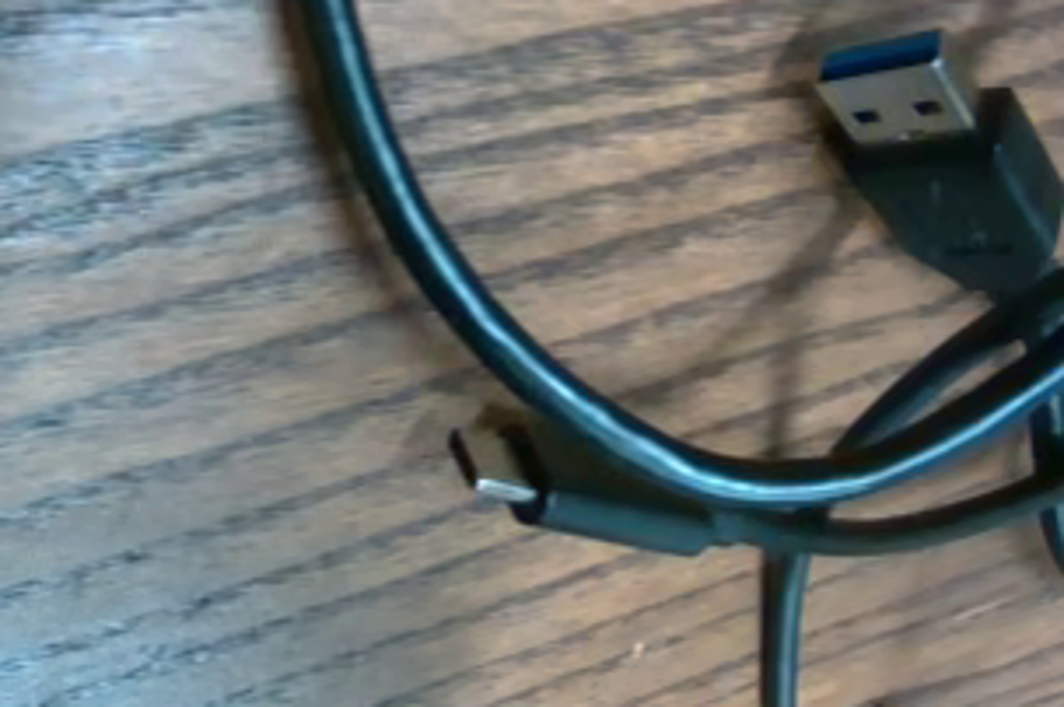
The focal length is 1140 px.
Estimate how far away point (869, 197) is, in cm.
12.6
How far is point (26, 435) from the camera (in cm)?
9.8
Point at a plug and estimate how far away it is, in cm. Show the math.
Location: (936, 141)
Edges: (877, 208), (1016, 102)
Size in the image = √((1016 − 877)² + (208 − 102)²) = 175 px
True size ≈ 1.8 cm
Distance = focal length × true size ÷ size in the image = 1140 × 1.8 ÷ 175 = 11.7 cm
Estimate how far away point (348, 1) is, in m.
0.09
